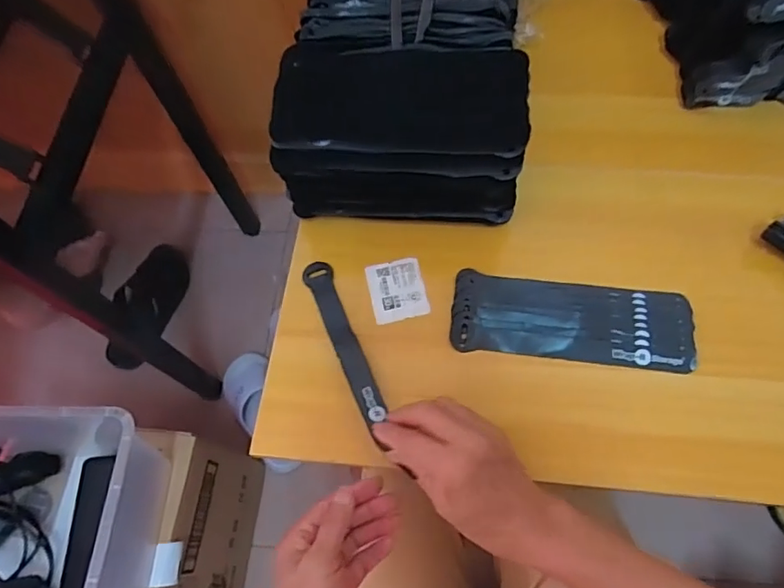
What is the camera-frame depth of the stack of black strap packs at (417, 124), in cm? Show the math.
Edge pixels: (270, 134), (529, 134)
Physical size across the view: about 22.8 cm
Size in the image = 529 - 270 = 259 px
Focal length: about 520 px
Distance = focal length * physical size / size in the image = 520 * 22.8 / 259 = 45.8 cm
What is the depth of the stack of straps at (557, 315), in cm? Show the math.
Edge pixels: (450, 309), (694, 332)
Physical size across the view: about 20.9 cm
Size in the image = sqrt((694 - 450)^2 + (332 - 309)^2) = 245 px
Distance = focal length * physical size / size in the image = 520 * 20.9 / 245 = 44.4 cm
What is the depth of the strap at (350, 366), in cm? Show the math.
Edge pixels: (307, 265), (387, 449)
Physical size across the view: about 16.9 cm
Size in the image = sqrt((387 - 307)^2 + (449 - 265)^2) = 201 px
Distance = focal length * physical size / size in the image = 520 * 16.9 / 201 = 43.7 cm
